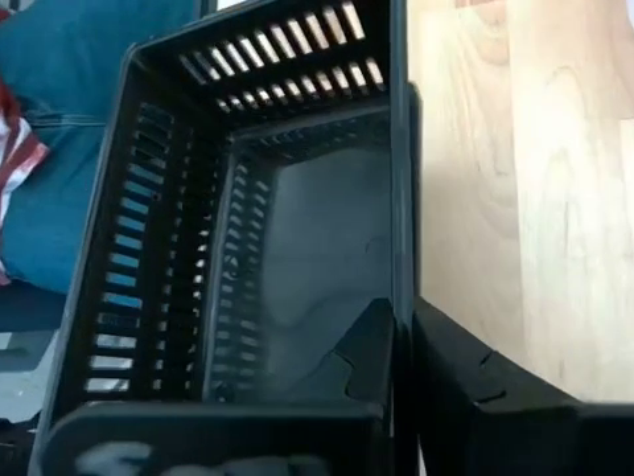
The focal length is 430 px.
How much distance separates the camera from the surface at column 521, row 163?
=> 8 inches
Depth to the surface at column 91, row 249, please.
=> 6 inches
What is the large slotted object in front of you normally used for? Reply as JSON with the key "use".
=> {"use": "storing and carrying items"}
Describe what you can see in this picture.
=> An empty black slotted basket is seen from above at your gripper, with a light wood-grain surface to the right and blue fabric to the left.
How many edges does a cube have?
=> Twelve edges
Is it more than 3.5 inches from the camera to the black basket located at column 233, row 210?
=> yes
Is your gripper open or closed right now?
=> Closed on a rim
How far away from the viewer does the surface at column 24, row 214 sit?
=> 21 inches
